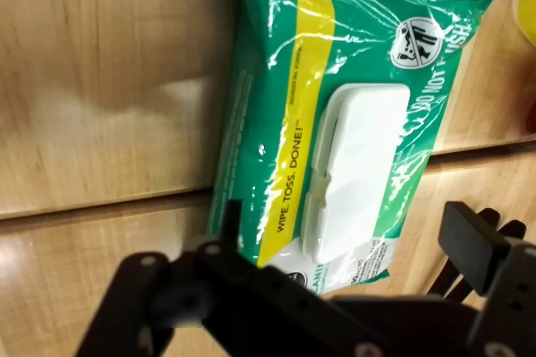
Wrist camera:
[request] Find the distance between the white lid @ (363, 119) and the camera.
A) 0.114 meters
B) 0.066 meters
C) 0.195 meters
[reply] C
